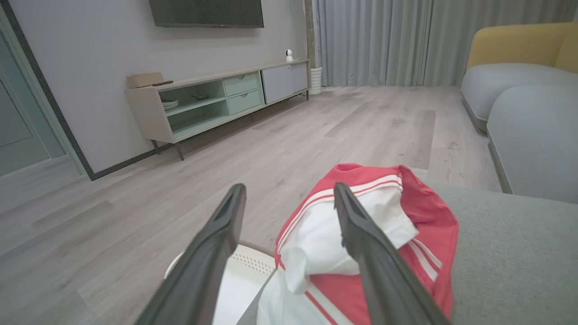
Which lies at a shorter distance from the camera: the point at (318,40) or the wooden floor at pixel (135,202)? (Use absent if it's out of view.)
Looks like the wooden floor at pixel (135,202).
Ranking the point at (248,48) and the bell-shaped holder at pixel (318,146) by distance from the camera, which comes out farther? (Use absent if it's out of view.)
absent
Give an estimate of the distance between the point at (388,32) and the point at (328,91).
It comes to 1.11 metres.
